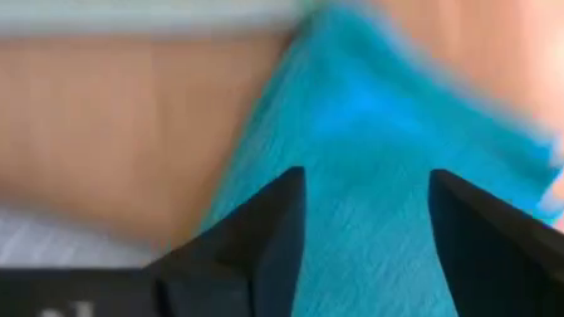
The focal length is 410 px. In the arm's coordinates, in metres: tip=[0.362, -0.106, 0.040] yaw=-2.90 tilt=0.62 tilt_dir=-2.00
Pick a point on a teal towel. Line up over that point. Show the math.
Teal towel: at (361, 118)
Going straight down, the gripper lands at: (309, 186)
Error right in the image ~ 0.021 m
Error up in the image ~ 0.026 m
Image right, in the arm's axes = (cos(yaw), sin(yaw)) = (cos(-2.90), sin(-2.90)) = (-0.971, -0.239)
Image up, in the arm's axes = (-sin(yaw), cos(yaw)) = (0.239, -0.971)
Move = error right * image right + error up * image up = 0.021 * (-0.971, -0.239) + 0.026 * (0.239, -0.971) = (-0.014, -0.030) m
New position = tip + move = (0.362, -0.106) + (-0.014, -0.030) = (0.348, -0.136) m
Distance to move = sqrt((-0.014)**2 + (-0.030)**2) = 0.033 m
Lined up before the move (within 0.02 m)? 0.033 >= 0.02, so no
